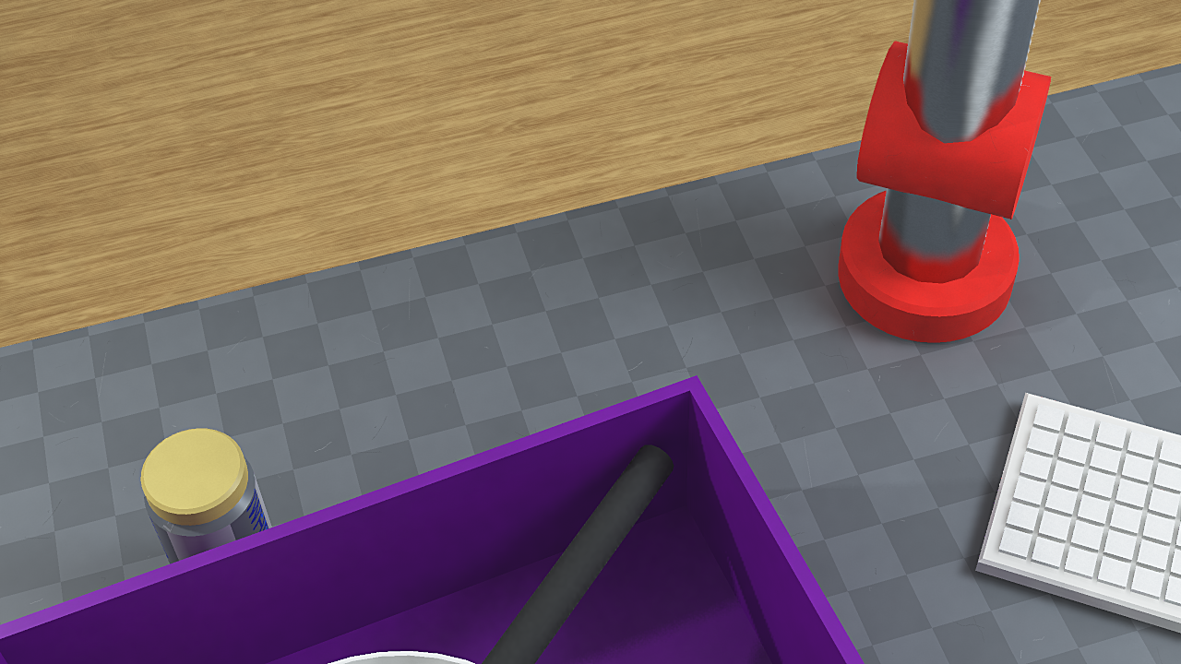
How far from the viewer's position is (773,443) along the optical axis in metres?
1.052

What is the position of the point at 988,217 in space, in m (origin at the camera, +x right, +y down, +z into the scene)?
(0.249, -0.072, 1.055)

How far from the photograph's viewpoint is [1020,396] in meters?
1.069

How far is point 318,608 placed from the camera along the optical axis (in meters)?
0.943

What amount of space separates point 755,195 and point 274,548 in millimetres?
461

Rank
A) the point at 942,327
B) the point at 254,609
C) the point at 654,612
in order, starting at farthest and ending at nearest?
the point at 942,327 > the point at 654,612 > the point at 254,609

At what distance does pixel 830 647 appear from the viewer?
2.758 ft

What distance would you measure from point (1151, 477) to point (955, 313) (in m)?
0.156

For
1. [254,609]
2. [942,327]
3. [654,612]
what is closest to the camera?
[254,609]

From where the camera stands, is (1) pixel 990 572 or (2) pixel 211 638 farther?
(1) pixel 990 572

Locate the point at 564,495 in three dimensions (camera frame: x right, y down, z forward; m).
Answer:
(-0.015, 0.093, 0.959)

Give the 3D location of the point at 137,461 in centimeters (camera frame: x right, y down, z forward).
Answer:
(-28.4, 8.1, 105.7)

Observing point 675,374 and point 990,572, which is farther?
point 675,374

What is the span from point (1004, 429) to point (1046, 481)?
53 millimetres

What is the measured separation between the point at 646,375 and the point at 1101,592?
308 mm

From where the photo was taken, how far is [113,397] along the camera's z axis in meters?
1.088

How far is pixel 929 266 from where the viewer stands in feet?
3.517

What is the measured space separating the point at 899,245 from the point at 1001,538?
20.0 cm

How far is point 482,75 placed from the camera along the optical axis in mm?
2320

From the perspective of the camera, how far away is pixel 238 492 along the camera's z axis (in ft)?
2.961

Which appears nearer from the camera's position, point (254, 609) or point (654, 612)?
point (254, 609)

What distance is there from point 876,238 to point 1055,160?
177 mm

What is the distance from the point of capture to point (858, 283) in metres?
1.090
